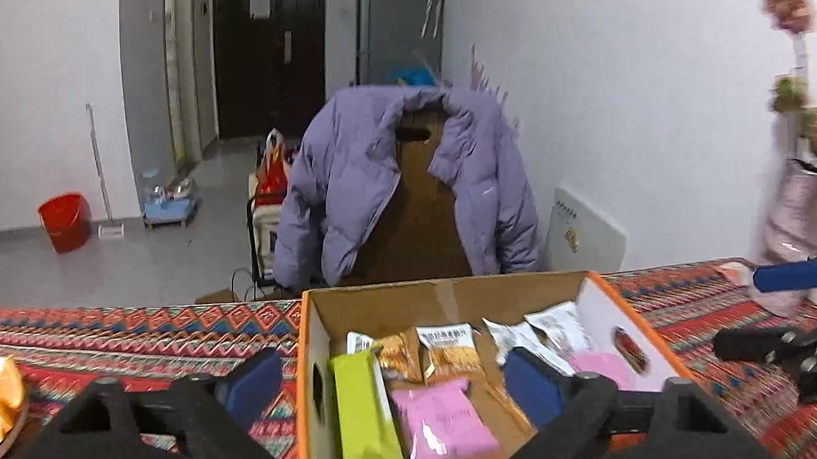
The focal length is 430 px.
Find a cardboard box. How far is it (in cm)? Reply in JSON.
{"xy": [371, 310], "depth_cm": 44.7}
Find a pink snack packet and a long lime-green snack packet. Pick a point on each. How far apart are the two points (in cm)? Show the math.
Pink snack packet: pixel (444, 432), depth ≈ 32.8 cm
Long lime-green snack packet: pixel (371, 447), depth ≈ 30.0 cm
Offset across the image ≈ 5.9 cm
Depth offset = 32.8 - 30.0 = 2.8 cm
Distance = √(offset across the image² + depth offset²) = √(5.9² + 2.8²) = 6.5 cm
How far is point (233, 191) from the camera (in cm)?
296.4
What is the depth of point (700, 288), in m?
0.560
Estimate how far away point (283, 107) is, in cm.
434.5
